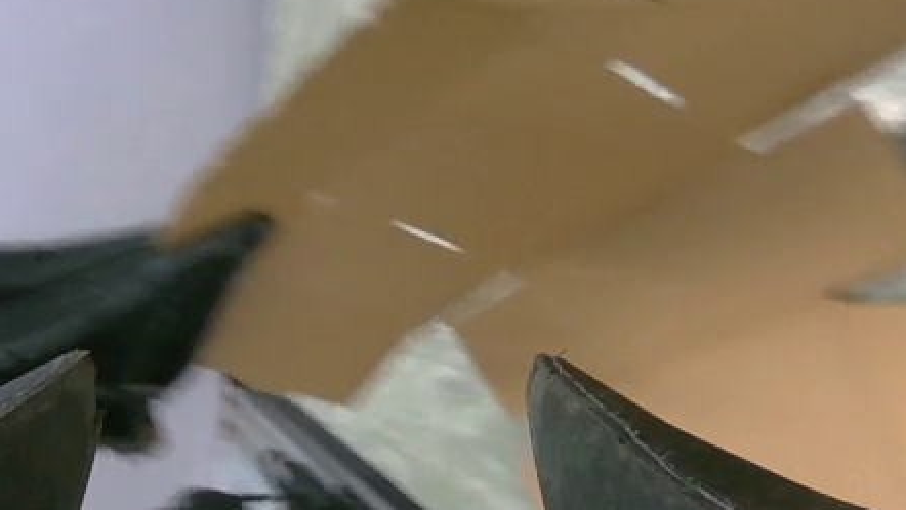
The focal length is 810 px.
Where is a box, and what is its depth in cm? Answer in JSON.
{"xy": [540, 158], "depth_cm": 27.6}
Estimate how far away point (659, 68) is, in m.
0.242
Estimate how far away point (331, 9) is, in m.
0.653
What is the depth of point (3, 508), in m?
0.109
